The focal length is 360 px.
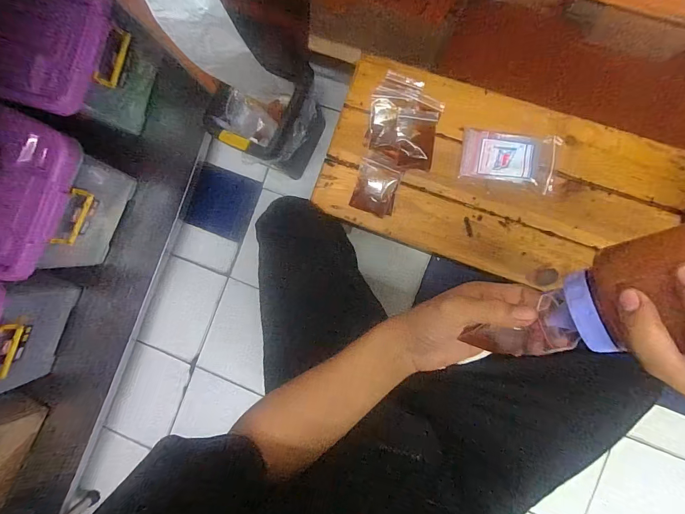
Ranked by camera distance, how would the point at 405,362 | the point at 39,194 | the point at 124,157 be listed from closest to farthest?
the point at 405,362, the point at 39,194, the point at 124,157

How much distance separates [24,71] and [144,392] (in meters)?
0.88

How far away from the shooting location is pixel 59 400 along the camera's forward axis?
3.478 ft

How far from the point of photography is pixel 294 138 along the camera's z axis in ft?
2.83

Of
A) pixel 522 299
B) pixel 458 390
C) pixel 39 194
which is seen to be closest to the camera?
pixel 522 299

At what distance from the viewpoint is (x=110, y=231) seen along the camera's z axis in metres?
1.04

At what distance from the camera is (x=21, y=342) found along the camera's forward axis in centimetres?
89.7

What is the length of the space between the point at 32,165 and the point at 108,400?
0.68 meters

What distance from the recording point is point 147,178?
108.6 centimetres

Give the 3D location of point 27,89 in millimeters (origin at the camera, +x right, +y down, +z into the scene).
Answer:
(-677, -360, 768)

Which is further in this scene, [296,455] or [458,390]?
[458,390]

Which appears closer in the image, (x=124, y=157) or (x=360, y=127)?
(x=360, y=127)

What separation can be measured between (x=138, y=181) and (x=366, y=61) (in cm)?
79.4

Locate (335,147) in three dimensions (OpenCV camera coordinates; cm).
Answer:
(-1.3, -19.7, 64.2)

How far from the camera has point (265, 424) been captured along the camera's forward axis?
368 millimetres

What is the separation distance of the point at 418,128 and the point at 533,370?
0.42m

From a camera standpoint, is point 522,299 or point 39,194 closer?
point 522,299

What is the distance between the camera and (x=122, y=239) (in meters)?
1.08

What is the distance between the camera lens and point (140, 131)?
1.02 metres

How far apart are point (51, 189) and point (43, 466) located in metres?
0.87

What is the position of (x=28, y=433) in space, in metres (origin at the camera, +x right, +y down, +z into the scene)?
(-0.878, 0.494, 0.997)

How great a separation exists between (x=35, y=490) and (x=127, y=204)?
35.45 inches

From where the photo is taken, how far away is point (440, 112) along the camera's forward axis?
604 mm
